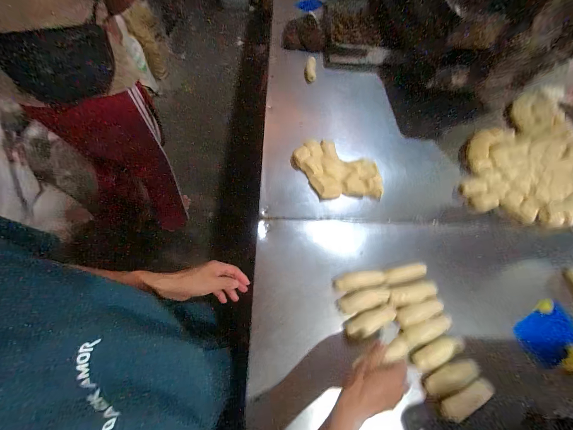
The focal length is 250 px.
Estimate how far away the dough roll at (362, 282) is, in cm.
55.1
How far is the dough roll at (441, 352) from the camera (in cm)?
49.0
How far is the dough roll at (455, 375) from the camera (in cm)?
47.2
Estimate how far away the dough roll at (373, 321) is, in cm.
51.0
